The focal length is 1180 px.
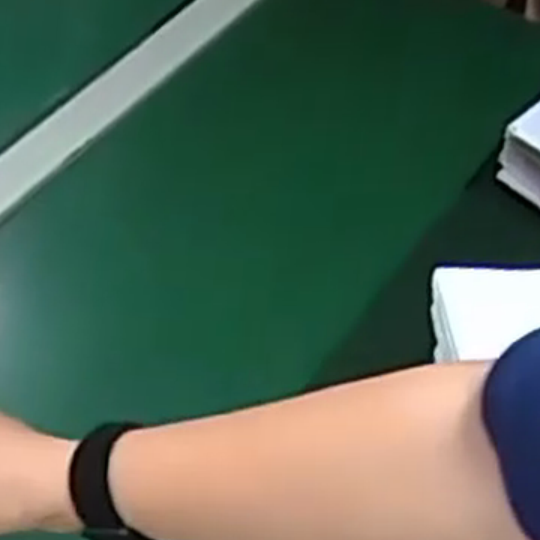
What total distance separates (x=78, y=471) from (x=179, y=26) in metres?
0.562

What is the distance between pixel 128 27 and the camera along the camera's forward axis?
4.074 ft

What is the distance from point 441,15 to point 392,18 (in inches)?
1.87

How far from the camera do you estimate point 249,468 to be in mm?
486

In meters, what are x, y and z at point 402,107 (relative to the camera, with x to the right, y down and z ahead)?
(0.115, -0.141, 1.048)

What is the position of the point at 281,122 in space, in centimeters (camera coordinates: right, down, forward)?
(0.9, -12.2, 99.0)

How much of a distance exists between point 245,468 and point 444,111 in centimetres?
63.1

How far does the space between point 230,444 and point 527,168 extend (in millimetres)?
443

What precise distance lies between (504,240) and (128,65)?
33.1cm

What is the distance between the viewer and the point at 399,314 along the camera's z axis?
0.811 metres

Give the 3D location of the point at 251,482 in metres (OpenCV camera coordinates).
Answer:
(-0.008, 0.088, 0.486)

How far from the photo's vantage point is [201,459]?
19.55 inches

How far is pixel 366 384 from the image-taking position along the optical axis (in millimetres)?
470

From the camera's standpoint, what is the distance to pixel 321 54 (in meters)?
1.041

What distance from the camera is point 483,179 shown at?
2.981 feet

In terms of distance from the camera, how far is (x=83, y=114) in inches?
36.41

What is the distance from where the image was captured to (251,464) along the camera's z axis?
0.486m
